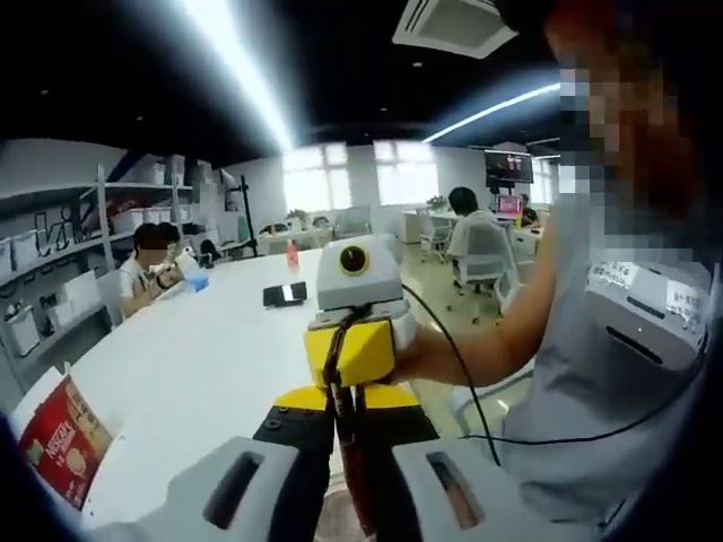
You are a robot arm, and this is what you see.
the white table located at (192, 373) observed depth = 0.456 m
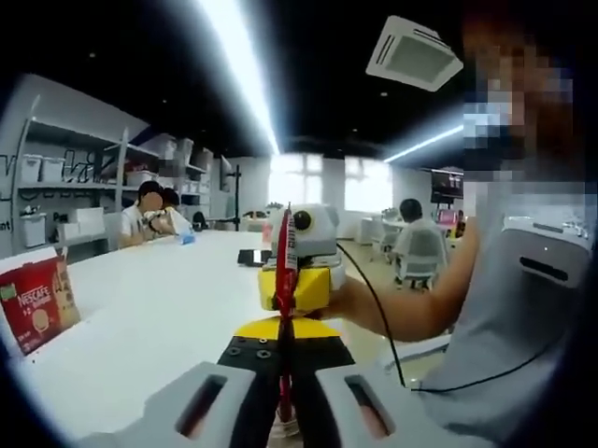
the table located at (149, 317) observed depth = 0.349 m
